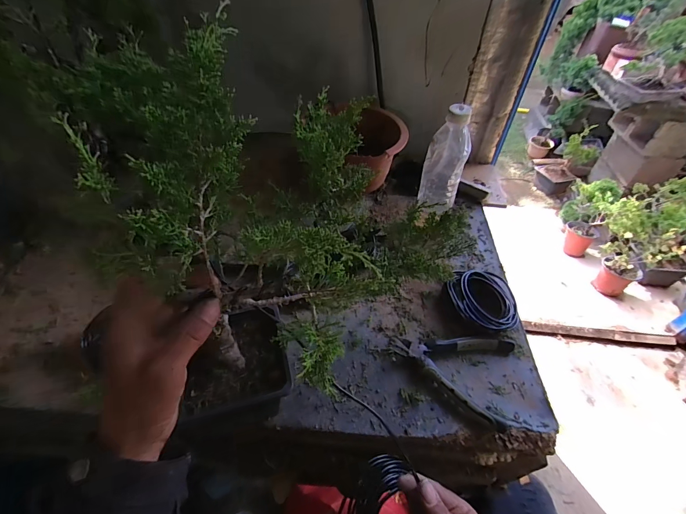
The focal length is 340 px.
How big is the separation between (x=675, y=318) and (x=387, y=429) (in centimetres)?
147.9

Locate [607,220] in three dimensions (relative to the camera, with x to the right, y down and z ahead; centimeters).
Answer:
(110.5, -15.2, 142.1)

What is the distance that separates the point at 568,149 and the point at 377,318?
214.8cm

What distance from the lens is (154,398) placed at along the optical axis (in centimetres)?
23.7

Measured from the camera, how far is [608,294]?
1444 millimetres

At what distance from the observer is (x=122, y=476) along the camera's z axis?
23.0 centimetres

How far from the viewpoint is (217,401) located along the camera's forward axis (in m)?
0.337

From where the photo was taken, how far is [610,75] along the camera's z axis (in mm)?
1786

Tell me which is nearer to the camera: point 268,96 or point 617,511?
point 268,96

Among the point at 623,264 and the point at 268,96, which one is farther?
the point at 623,264

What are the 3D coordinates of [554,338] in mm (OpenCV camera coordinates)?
(740, 285, 1191)

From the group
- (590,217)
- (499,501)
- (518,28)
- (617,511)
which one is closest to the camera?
(499,501)

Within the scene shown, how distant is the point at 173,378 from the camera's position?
0.795 feet

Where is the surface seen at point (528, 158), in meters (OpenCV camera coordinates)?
(1.309, -0.699, 2.402)

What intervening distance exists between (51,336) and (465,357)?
54.6 cm

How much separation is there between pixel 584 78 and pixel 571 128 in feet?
1.181

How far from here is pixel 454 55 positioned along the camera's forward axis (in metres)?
0.646

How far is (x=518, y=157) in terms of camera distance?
2.382m

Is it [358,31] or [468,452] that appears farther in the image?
[358,31]

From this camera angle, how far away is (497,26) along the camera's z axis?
60.8cm

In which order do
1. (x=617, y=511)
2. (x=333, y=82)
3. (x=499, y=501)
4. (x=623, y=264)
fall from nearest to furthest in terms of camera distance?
1. (x=499, y=501)
2. (x=333, y=82)
3. (x=617, y=511)
4. (x=623, y=264)

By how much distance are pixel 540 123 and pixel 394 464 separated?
107.80 inches

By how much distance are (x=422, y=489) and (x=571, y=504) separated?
2.803 feet
